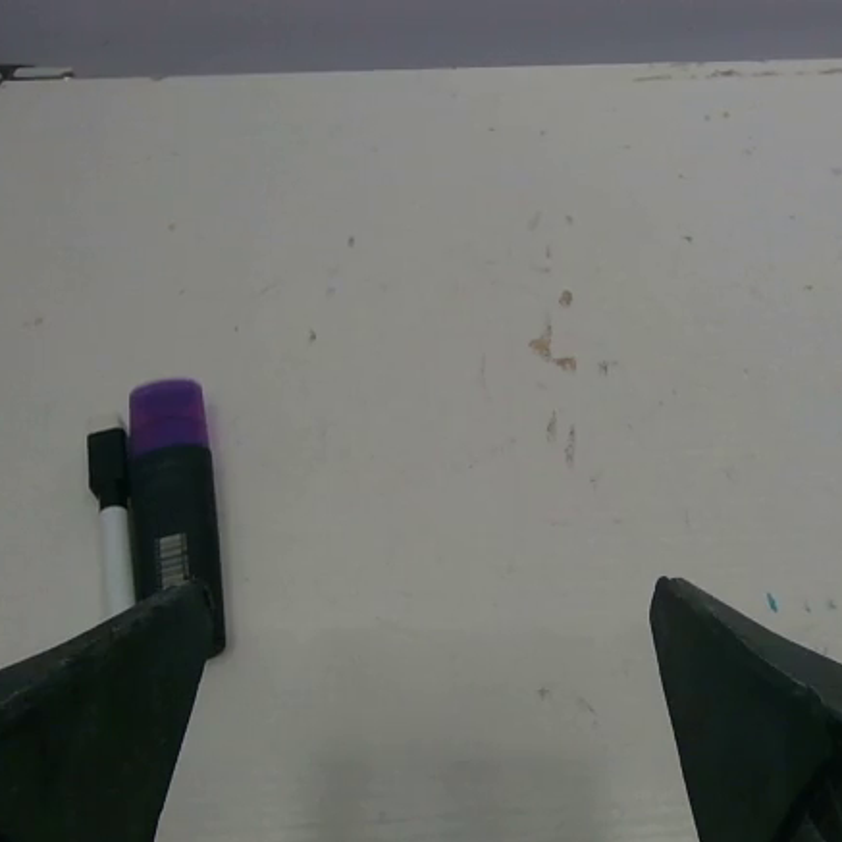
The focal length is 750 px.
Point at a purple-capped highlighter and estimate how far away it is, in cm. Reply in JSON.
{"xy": [168, 434], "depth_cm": 25.5}
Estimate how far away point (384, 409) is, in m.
0.281
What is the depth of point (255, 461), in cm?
26.8
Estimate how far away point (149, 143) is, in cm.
39.4
